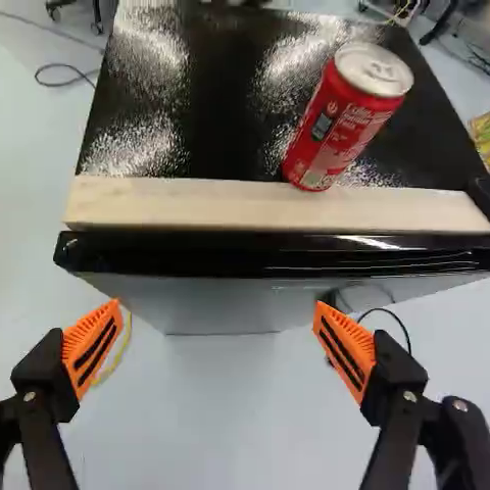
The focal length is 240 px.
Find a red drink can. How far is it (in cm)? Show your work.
Location: (349, 116)
Endpoints: (309, 100), (374, 136)
Size in pixels = √((374 − 309)² + (136 − 100)²) = 74 px
Actual size ≈ 5.5 cm
Distance = focal length × actual size ÷ size in pixels = 240 × 5.5 ÷ 74 = 17.8 cm
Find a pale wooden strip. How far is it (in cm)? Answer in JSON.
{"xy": [268, 207], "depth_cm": 23.4}
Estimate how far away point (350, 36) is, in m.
0.371
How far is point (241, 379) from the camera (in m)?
0.906
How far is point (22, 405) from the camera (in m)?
0.100
